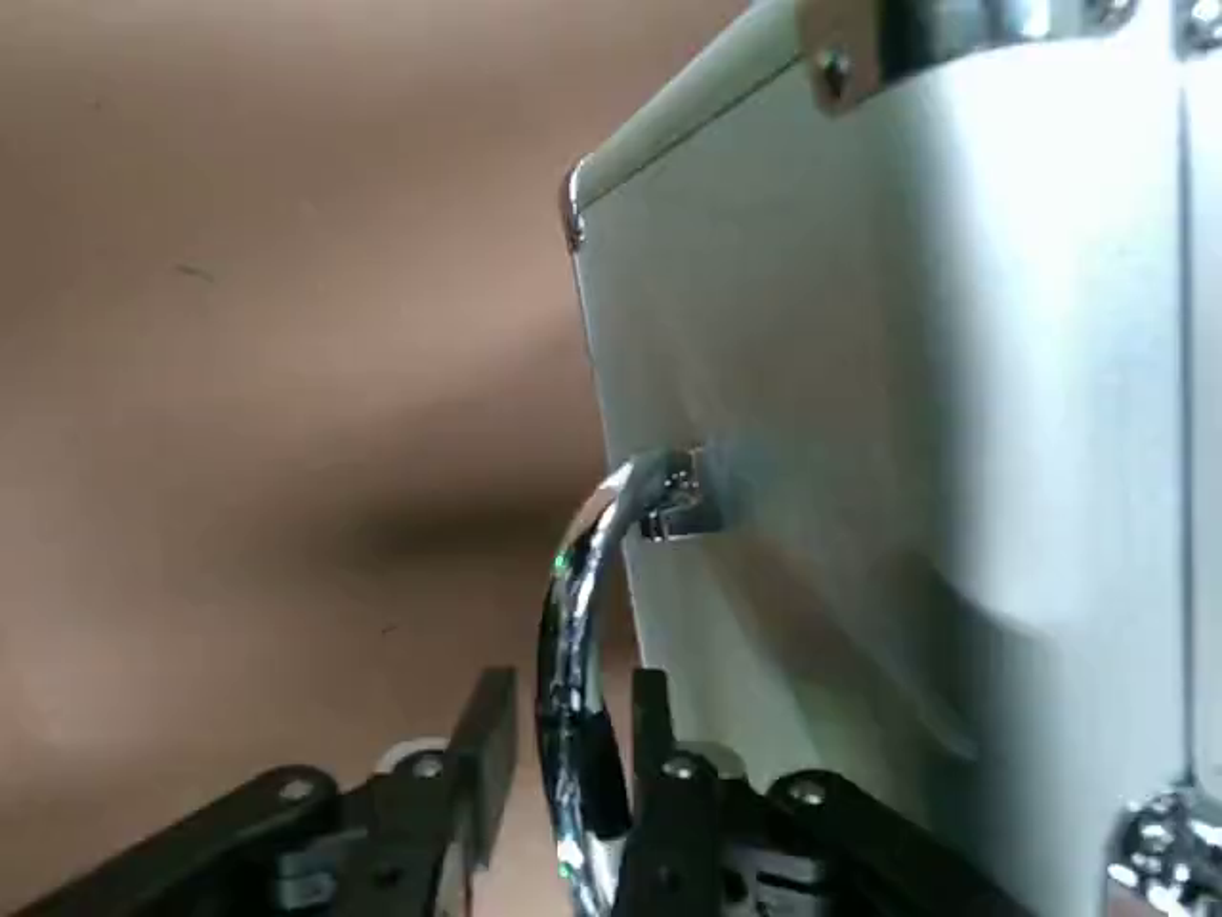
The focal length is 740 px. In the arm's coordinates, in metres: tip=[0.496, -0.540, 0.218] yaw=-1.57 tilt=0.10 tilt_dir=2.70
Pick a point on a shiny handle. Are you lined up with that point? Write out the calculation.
Shiny handle: pixel (566, 652)
Spot straight below the gripper: (575, 709)
Offset right in the image ~ -0.001 m
Offset up in the image ~ 0.017 m
Image right, in the arm's axes = (cos(yaw), sin(yaw)) = (cos(-1.57), sin(-1.57)) = (0.001, -1.000)
Image up, in the arm's axes = (-sin(yaw), cos(yaw)) = (1.000, 0.001)
Move = offset right * image right + offset up * image up = -0.001 * (0.001, -1.000) + 0.017 * (1.000, 0.001) = (0.017, 0.001) m
Target = tip + move = (0.496, -0.540) + (0.017, 0.001) = (0.513, -0.539) m
Length of the move = sqrt(0.017**2 + 0.001**2) = 0.017 m
Lined up (within 0.02 m)? 0.017 < 0.02, so yes
